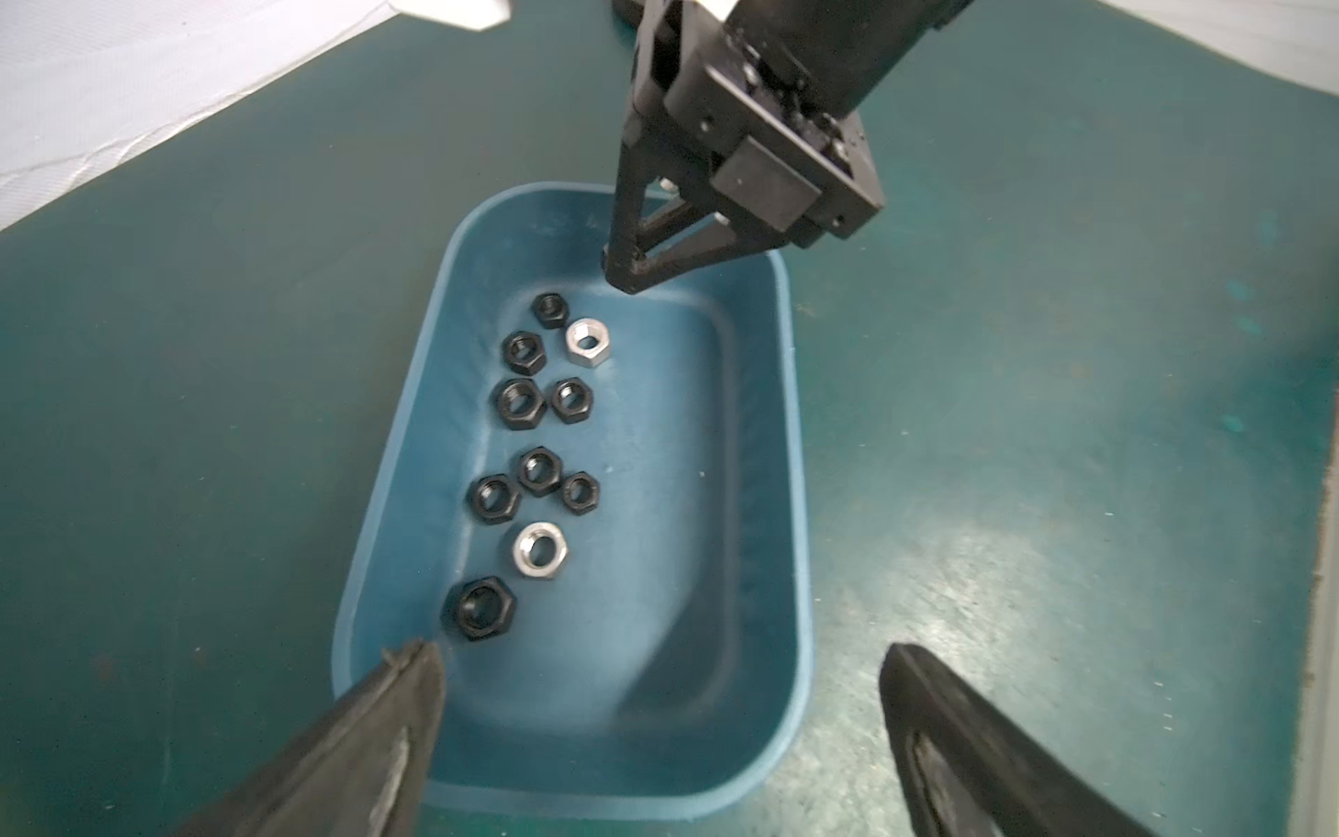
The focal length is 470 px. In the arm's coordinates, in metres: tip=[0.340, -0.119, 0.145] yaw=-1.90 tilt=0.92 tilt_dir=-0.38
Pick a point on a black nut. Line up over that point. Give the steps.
Black nut: at (569, 399)
Spot straight below the gripper: (643, 657)
Offset right in the image ≈ -0.042 m
Offset up in the image ≈ 0.119 m
Image right, in the arm's axes = (cos(yaw), sin(yaw)) = (cos(-1.90), sin(-1.90)) = (-0.323, -0.946)
Image up, in the arm's axes = (-sin(yaw), cos(yaw)) = (0.946, -0.323)
Move = offset right × image right + offset up × image up = -0.042 × (-0.323, -0.946) + 0.119 × (0.946, -0.323) = (0.126, 0.001) m
Goal = tip + move = (0.340, -0.119) + (0.126, 0.001) = (0.466, -0.118) m
Distance to move = √(0.126² + 0.001²) = 0.126 m
Lined up before the move (within 0.02 m)? 0.126 ≥ 0.02, so no
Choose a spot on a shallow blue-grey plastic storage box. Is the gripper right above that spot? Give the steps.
Shallow blue-grey plastic storage box: at (630, 707)
Spot straight below the gripper: (643, 657)
Offset right in the image ≈ -0.006 m
Offset up in the image ≈ -0.019 m
Image right, in the arm's axes = (cos(yaw), sin(yaw)) = (cos(-1.90), sin(-1.90)) = (-0.323, -0.946)
Image up, in the arm's axes = (-sin(yaw), cos(yaw)) = (0.946, -0.323)
Move = offset right × image right + offset up × image up = -0.006 × (-0.323, -0.946) + (-0.019) × (0.946, -0.323) = (-0.016, 0.012) m
Goal = tip + move = (0.340, -0.119) + (-0.016, 0.012) = (0.324, -0.107) m
Distance to move = √((-0.016)² + 0.012²) = 0.02000 m
Lined up (within 0.02 m)? 0.02000 ≥ 0.02, so no
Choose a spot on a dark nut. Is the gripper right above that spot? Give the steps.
Dark nut: at (518, 399)
Spot straight below the gripper: (643, 657)
Offset right in the image ≈ -0.070 m
Offset up in the image ≈ 0.118 m
Image right, in the arm's axes = (cos(yaw), sin(yaw)) = (cos(-1.90), sin(-1.90)) = (-0.323, -0.946)
Image up, in the arm's axes = (-sin(yaw), cos(yaw)) = (0.946, -0.323)
Move = offset right × image right + offset up × image up = -0.070 × (-0.323, -0.946) + 0.118 × (0.946, -0.323) = (0.134, 0.028) m
Goal = tip + move = (0.340, -0.119) + (0.134, 0.028) = (0.474, -0.091) m
Distance to move = √(0.134² + 0.028²) = 0.137 m
Lined up (within 0.02 m)? 0.137 ≥ 0.02, so no
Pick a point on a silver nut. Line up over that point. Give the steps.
Silver nut: at (588, 335)
Spot straight below the gripper: (643, 657)
Offset right in the image ≈ -0.034 m
Offset up in the image ≈ 0.158 m
Image right, in the arm's axes = (cos(yaw), sin(yaw)) = (cos(-1.90), sin(-1.90)) = (-0.323, -0.946)
Image up, in the arm's axes = (-sin(yaw), cos(yaw)) = (0.946, -0.323)
Move = offset right × image right + offset up × image up = -0.034 × (-0.323, -0.946) + 0.158 × (0.946, -0.323) = (0.160, -0.019) m
Goal = tip + move = (0.340, -0.119) + (0.160, -0.019) = (0.500, -0.138) m
Distance to move = √(0.160² + (-0.019)²) = 0.161 m
Lined up before the move (within 0.02 m)? 0.161 ≥ 0.02, so no
